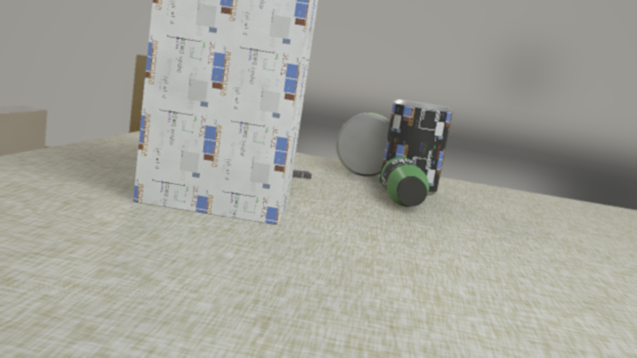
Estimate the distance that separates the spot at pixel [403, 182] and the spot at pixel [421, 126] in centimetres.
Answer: 12.1 centimeters.
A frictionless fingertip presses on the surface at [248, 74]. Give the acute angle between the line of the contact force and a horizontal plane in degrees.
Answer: 0 deg.
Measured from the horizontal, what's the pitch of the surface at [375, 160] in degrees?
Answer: 90 deg.
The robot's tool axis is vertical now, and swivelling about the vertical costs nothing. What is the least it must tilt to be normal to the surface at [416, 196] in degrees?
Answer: 90 deg.
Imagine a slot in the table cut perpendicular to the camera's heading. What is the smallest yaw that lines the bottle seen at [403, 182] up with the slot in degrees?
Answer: 90 deg.
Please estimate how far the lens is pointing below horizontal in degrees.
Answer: 10 deg.
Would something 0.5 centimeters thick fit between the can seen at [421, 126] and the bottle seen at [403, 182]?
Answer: Yes.
